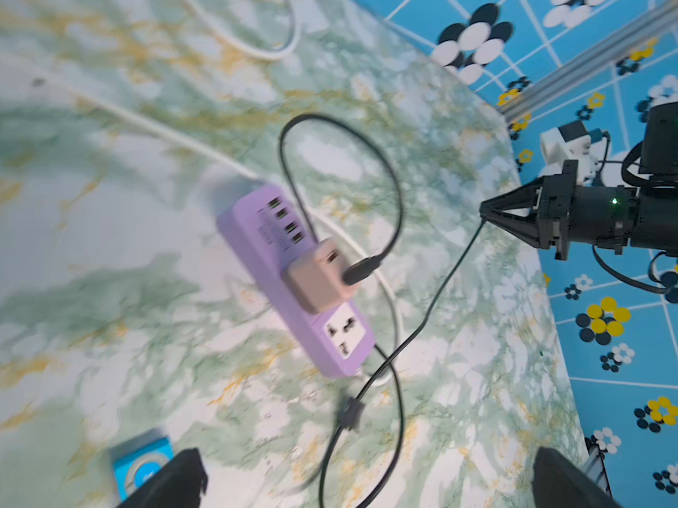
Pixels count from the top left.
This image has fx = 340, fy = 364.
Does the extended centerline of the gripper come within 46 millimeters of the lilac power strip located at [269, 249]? nope
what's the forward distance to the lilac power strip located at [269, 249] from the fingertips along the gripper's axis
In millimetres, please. That'd be 185 millimeters.
